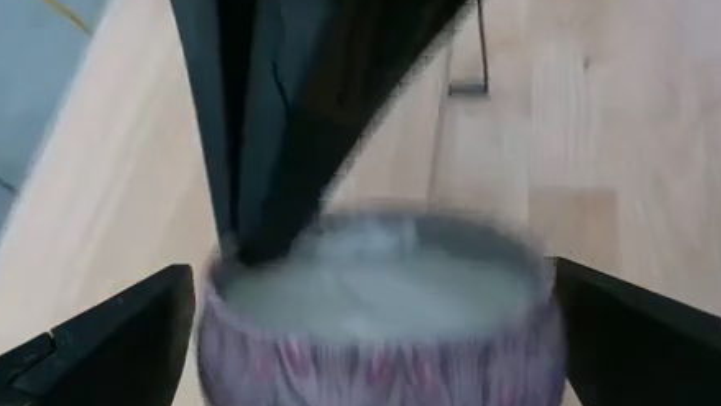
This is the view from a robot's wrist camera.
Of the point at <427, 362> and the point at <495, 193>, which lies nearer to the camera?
The point at <427, 362>.
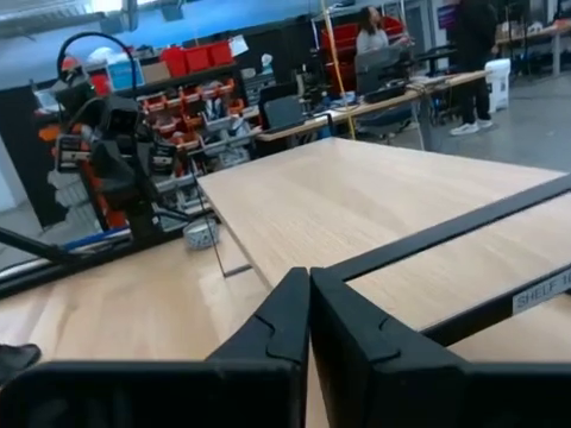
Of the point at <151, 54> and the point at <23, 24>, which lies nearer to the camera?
The point at <151, 54>.
